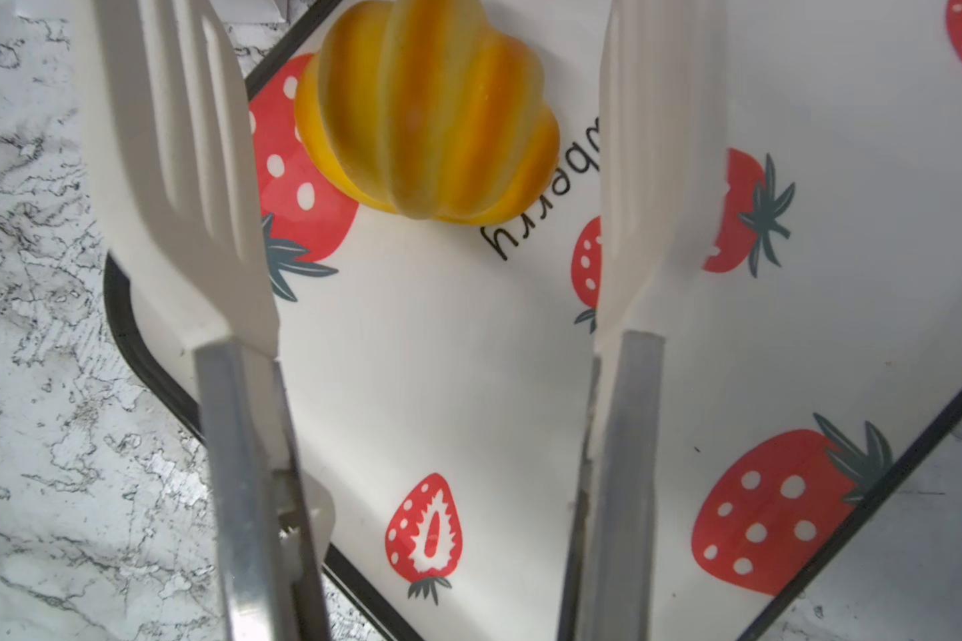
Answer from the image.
Across and up/down, how far is the white strawberry-printed tray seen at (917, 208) from where the TCP is pointing? Roughly is fine. Don't use digits.
=> Nineteen centimetres to the right; six centimetres up.
Moving forward 4 centimetres along where it's aimed, does the hand stay short of the glossy striped croissant? Answer yes or no.
=> Yes.
Along the direction of approach, how far does the white strawberry-printed tray lie ahead of the tips? Roughly is fine. Don't use digits.
=> Twelve centimetres.
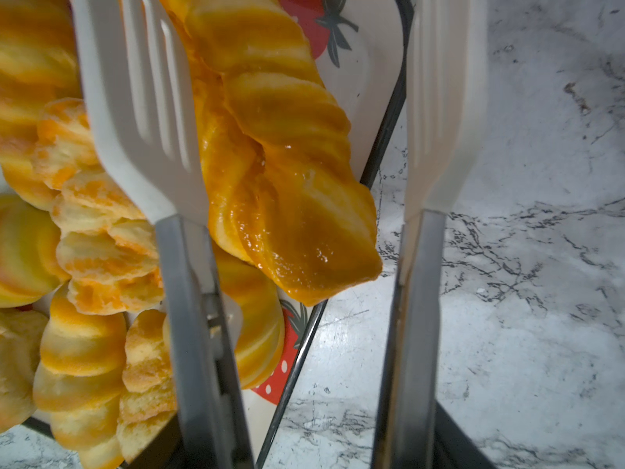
Across and up/down, how far is the strawberry-printed tray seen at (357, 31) from where the TCP is pointing? Roughly is fine. Don't use digits.
=> Three centimetres to the right; eleven centimetres up.
Moving forward 20 centimetres along where it's aimed, does the hand stay short of the strawberry-printed tray? Answer yes or no.
=> No.
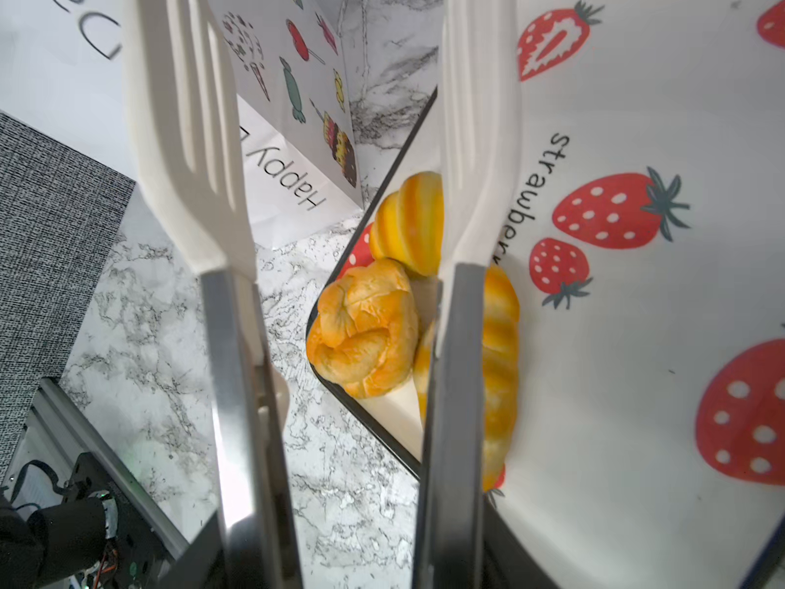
Across and up/down, how far is the strawberry-printed tray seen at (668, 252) from where the TCP is pointing? Roughly is fine. Don't use digits.
=> Eighteen centimetres to the right; two centimetres up.
Moving forward 14 centimetres along where it's aimed, does the hand stay short of the strawberry-printed tray? Answer yes or no.
=> No.
